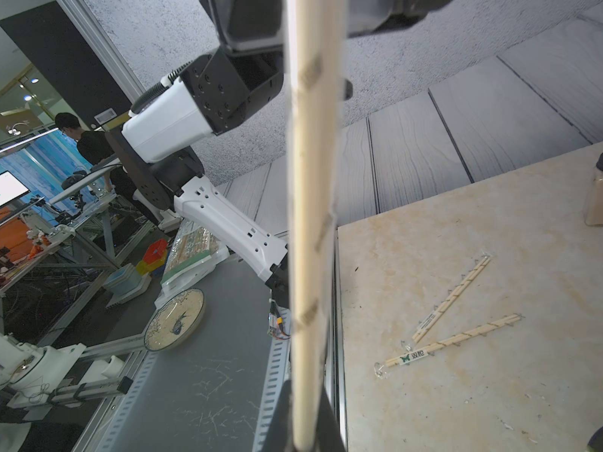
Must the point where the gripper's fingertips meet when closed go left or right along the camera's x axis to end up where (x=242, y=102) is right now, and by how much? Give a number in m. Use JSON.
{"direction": "left", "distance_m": 0.054}

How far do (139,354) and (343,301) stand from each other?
0.54 metres

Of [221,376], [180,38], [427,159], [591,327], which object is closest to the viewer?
[591,327]

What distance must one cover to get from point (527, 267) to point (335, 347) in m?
0.33

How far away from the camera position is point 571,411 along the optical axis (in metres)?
0.26

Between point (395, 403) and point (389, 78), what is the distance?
1.773 feet

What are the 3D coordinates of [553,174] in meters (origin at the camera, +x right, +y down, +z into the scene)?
(0.497, -0.094, 0.498)

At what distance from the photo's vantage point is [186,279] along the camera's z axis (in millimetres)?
721

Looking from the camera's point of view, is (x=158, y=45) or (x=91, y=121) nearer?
(x=158, y=45)

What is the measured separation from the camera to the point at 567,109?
0.52m

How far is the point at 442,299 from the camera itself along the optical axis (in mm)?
407

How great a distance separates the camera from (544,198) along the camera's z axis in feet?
1.53

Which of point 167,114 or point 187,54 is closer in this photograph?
point 167,114

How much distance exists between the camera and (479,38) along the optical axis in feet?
1.57

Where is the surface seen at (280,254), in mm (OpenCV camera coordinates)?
(-35, 47, 424)

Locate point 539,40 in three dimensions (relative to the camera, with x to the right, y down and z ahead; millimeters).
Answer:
(431, -313, 473)

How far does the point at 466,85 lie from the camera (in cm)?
51.7

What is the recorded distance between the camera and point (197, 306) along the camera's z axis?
0.65 metres

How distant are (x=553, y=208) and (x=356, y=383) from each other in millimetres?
446

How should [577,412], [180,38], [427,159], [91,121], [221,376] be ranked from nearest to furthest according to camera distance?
[577,412], [221,376], [180,38], [427,159], [91,121]

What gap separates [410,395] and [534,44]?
0.61 metres

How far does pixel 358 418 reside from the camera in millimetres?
337

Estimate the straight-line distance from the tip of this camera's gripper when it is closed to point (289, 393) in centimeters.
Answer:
1.4

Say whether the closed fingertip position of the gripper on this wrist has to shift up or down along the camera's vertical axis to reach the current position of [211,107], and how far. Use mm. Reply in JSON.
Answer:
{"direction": "up", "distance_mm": 165}

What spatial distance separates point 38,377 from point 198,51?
848 millimetres

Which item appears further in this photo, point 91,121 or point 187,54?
point 91,121

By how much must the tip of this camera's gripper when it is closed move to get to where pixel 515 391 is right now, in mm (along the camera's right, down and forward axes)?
(254, 128, 197)
